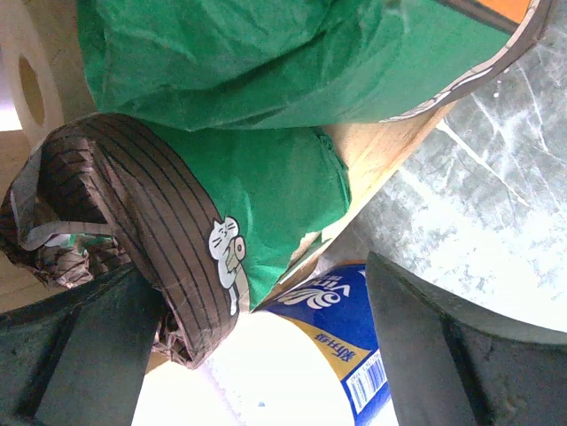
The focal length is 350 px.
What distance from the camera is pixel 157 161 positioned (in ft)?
0.377

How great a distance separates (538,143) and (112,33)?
213 mm

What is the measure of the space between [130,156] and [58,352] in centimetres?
6.1

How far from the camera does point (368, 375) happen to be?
209 millimetres

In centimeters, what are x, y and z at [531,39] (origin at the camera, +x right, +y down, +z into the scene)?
(8.3, -5.8, 11.4)

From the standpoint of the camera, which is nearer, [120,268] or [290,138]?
[120,268]

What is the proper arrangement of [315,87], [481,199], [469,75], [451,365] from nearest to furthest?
[315,87], [451,365], [469,75], [481,199]

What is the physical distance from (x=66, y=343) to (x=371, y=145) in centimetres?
15.6

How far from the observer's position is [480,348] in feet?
0.224

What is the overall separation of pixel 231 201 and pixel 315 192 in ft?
0.182

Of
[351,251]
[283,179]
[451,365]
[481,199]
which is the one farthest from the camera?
[351,251]

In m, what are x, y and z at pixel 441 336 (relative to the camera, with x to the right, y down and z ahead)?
(0.039, 0.030, 0.084)

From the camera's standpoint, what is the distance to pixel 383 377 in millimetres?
219

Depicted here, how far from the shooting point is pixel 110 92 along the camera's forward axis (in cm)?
6.7

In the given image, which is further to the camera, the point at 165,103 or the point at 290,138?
the point at 290,138

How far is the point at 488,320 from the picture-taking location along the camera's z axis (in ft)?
0.252

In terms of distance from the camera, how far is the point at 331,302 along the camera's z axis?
0.768ft

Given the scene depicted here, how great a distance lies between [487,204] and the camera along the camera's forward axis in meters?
0.211

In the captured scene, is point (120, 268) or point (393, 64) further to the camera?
point (120, 268)

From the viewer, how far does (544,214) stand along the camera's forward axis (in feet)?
0.632

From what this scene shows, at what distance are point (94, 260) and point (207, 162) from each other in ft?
0.209

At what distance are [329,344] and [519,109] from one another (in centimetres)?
17.0

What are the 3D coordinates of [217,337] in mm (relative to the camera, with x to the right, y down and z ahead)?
(-25, 47, 134)
